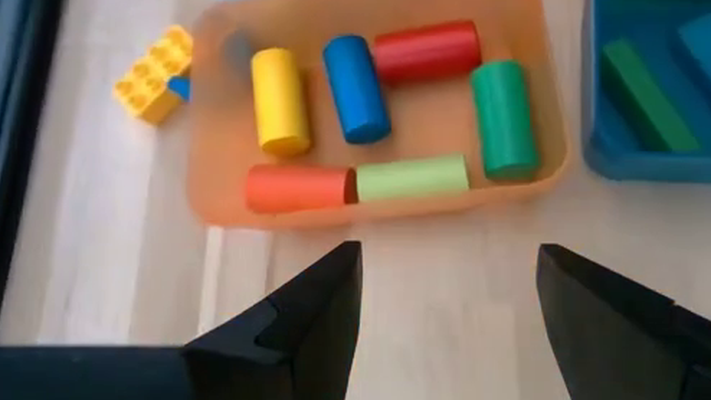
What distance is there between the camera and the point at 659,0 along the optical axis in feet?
0.82

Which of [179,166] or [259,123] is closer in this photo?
[259,123]

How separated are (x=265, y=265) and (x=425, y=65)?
0.15m

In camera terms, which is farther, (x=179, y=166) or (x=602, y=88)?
(x=179, y=166)

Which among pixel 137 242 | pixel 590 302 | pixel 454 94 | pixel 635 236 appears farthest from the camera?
pixel 137 242

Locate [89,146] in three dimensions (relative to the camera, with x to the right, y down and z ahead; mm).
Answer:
(-190, -39, 349)

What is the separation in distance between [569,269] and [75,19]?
1.390 feet

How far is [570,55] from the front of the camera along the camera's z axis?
0.28m

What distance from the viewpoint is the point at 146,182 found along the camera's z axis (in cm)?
33.0

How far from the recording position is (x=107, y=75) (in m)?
0.36

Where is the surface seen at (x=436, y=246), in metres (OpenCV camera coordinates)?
(0.048, 0.027, 0.269)

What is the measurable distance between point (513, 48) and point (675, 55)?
0.310 feet

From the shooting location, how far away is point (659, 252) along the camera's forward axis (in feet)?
0.78

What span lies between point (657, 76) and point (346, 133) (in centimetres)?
18.4

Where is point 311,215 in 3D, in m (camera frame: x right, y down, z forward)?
(-0.023, 0.008, 0.253)

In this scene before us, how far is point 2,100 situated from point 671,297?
1.494ft

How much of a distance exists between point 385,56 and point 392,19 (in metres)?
0.02

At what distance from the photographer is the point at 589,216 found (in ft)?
0.82

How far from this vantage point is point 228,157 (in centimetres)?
27.9

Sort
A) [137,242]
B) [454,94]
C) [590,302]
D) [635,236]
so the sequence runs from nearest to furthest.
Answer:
1. [590,302]
2. [635,236]
3. [454,94]
4. [137,242]

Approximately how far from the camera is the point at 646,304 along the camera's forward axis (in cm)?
7.0

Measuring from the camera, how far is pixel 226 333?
0.07 meters

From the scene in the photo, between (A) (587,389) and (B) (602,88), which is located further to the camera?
(B) (602,88)
